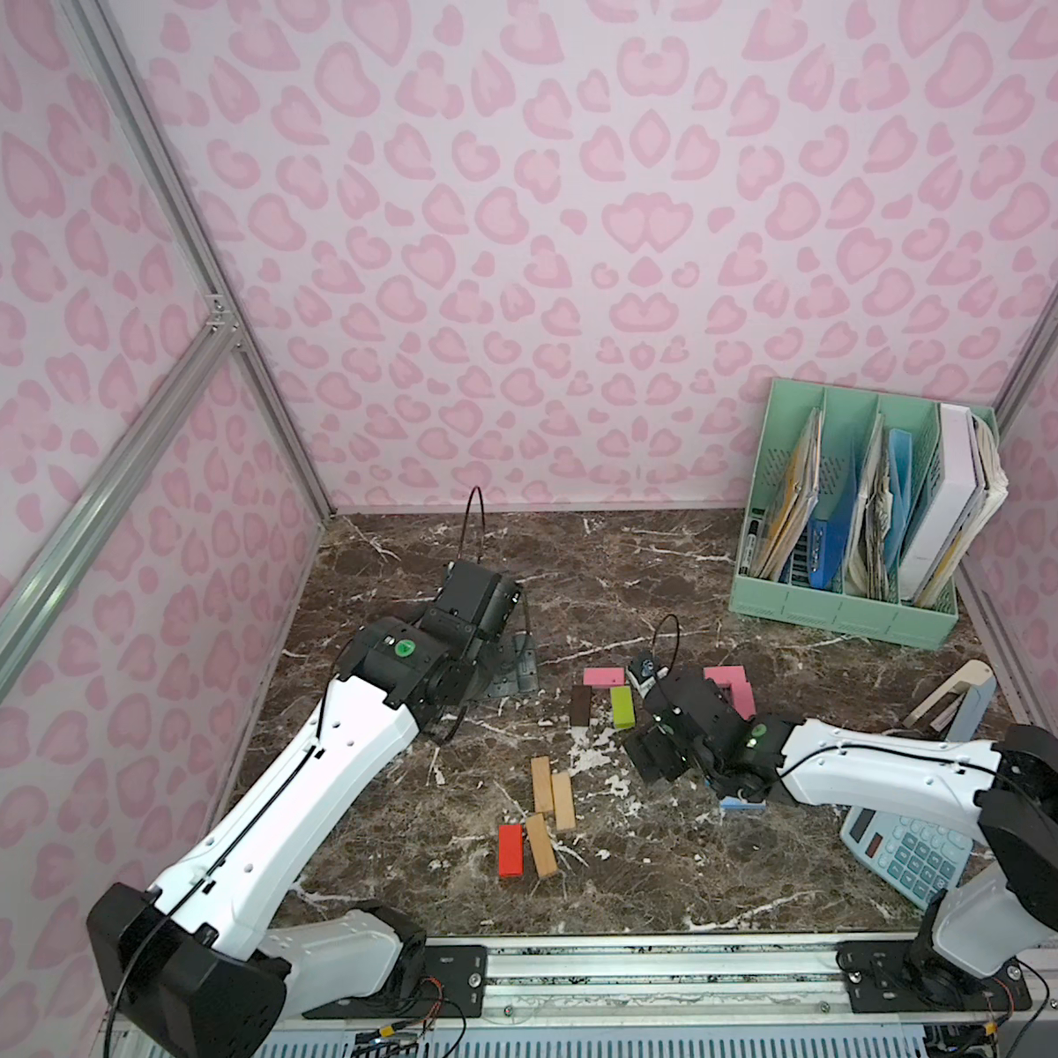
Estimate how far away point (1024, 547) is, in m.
1.090
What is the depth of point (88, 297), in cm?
72.6
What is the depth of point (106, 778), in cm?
75.4
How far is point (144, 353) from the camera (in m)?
0.816
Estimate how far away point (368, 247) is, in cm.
91.0
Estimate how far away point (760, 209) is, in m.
0.885
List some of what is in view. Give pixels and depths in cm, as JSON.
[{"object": "wooden block", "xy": [544, 854], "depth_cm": 83.2}, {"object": "wooden block upright", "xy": [540, 769], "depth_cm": 90.6}, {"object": "green desktop file organizer", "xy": [861, 511], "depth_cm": 93.2}, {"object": "wooden block tilted", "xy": [562, 786], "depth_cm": 89.4}, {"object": "blue mesh folder", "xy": [827, 542], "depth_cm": 117.2}, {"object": "red block", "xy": [510, 839], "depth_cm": 85.3}]
